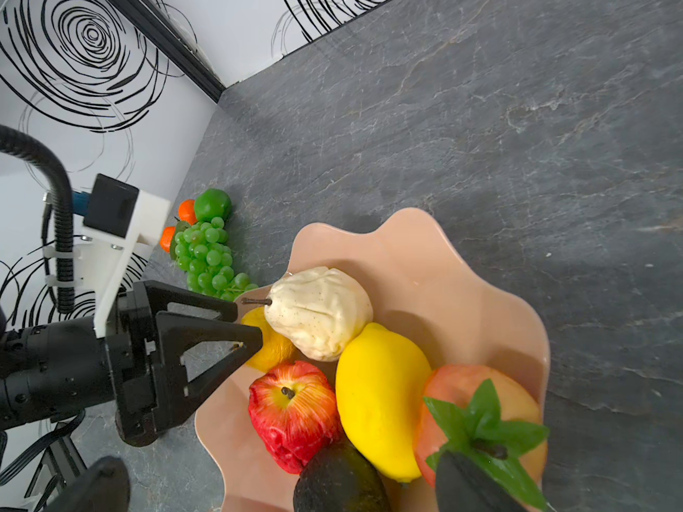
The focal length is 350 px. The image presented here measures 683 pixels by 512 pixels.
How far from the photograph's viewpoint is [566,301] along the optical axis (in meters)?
0.243

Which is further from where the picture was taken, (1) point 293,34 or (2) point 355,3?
(1) point 293,34

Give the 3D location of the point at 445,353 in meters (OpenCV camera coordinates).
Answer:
(0.066, 0.061, 0.245)

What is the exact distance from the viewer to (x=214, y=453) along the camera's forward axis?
0.262 meters

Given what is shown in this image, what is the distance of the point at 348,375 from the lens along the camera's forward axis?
8.84 inches

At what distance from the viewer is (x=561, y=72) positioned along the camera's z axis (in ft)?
1.035

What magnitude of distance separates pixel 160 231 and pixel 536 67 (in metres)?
0.326

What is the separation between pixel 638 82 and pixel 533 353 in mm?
212

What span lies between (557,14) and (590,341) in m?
0.265

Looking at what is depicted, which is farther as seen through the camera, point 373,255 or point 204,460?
point 204,460

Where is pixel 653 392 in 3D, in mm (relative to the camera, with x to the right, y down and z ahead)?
(154, 65, 206)

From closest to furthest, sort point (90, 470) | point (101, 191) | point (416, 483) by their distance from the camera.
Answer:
point (90, 470), point (101, 191), point (416, 483)

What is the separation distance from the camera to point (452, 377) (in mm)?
166

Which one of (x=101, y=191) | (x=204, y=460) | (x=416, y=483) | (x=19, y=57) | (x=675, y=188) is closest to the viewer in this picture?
(x=101, y=191)

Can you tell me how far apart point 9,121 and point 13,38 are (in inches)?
5.07

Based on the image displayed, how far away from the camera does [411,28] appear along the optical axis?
45.1cm

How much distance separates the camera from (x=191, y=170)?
68.2 centimetres

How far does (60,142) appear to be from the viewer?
56.4cm

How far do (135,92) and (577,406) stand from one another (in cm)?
80.8

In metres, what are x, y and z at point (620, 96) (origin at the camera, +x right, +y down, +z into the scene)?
(0.185, -0.101, 0.282)

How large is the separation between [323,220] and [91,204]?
0.246 m

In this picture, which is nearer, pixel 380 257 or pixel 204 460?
pixel 380 257

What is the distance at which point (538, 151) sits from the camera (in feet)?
0.971
